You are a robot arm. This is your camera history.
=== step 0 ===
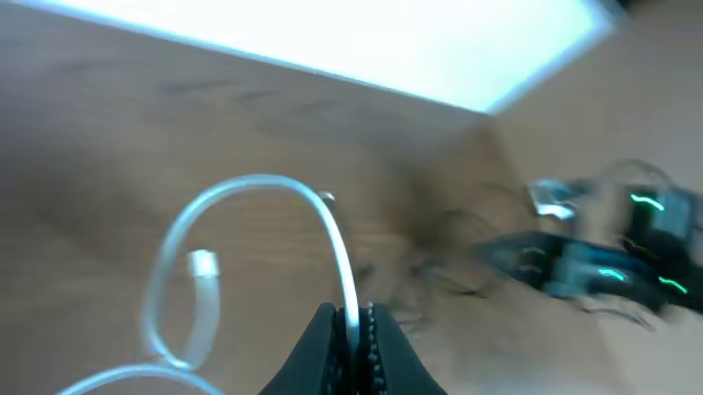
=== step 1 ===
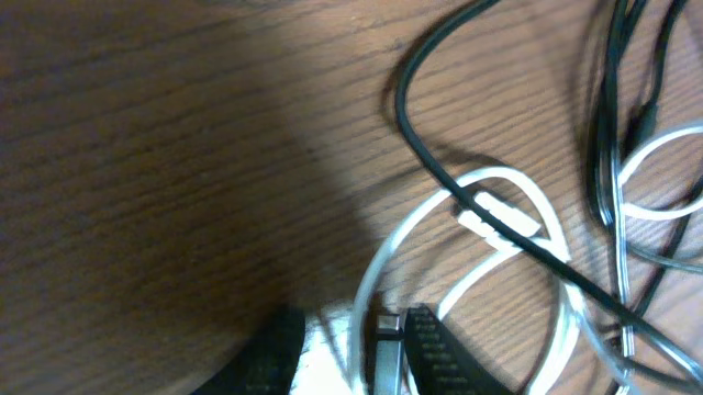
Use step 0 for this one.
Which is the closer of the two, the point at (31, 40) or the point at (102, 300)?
The point at (102, 300)
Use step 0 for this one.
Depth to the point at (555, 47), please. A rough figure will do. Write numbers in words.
Eighty-eight centimetres
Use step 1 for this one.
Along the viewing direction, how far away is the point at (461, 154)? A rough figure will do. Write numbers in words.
Eleven centimetres
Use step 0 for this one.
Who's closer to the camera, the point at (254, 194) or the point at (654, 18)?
The point at (254, 194)
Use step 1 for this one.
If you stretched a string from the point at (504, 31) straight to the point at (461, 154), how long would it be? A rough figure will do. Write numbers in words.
Four centimetres
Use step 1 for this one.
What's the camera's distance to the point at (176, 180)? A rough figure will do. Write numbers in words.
Eight centimetres
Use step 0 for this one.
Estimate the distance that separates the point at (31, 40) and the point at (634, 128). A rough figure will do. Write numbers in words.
One hundred nine centimetres
